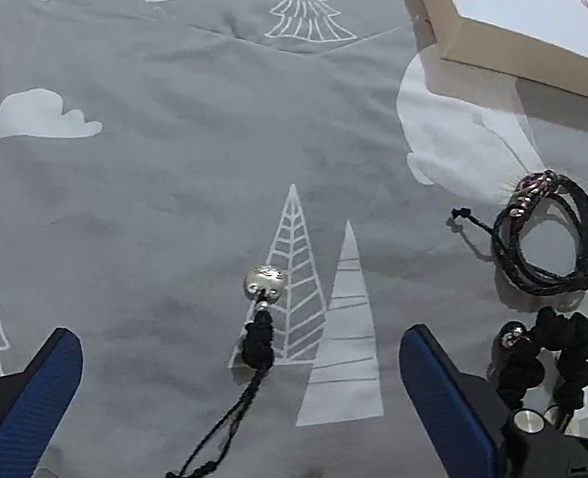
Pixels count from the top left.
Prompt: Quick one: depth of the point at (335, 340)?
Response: 16.6 cm.

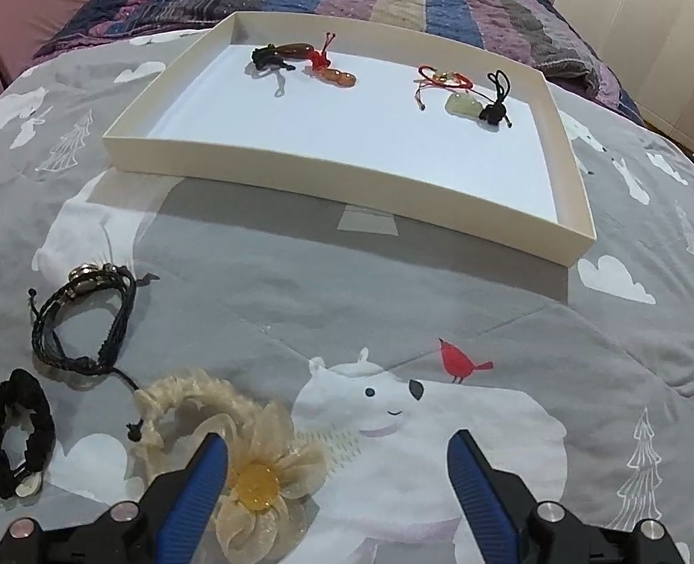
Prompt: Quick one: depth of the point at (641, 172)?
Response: 31.2 cm.

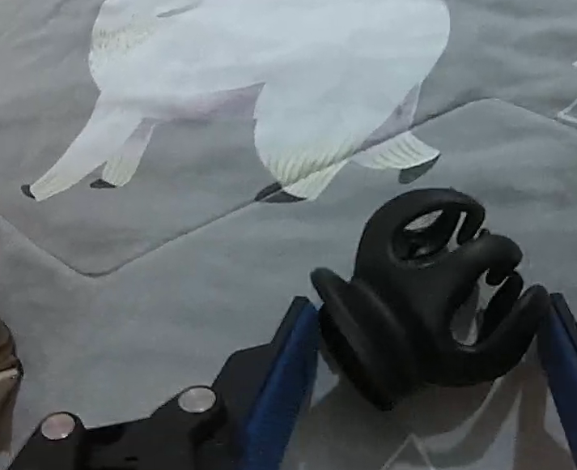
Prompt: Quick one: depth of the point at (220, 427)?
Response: 8.2 cm.

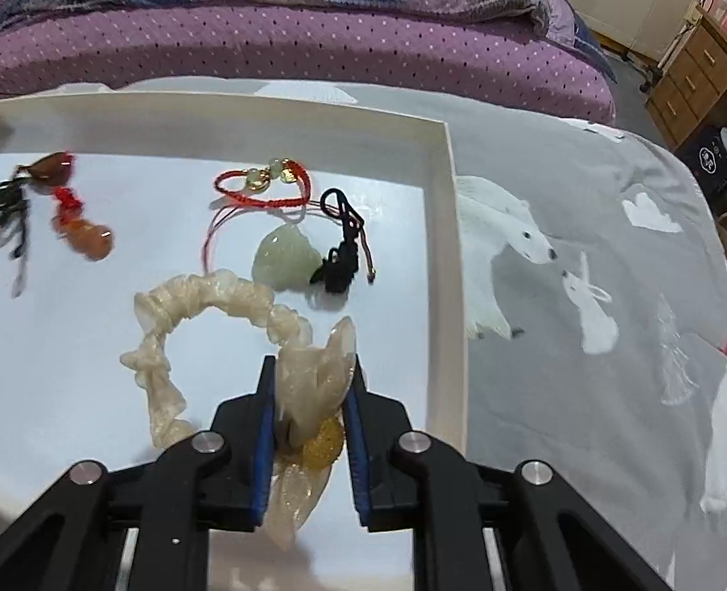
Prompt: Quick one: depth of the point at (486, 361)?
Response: 20.3 cm.

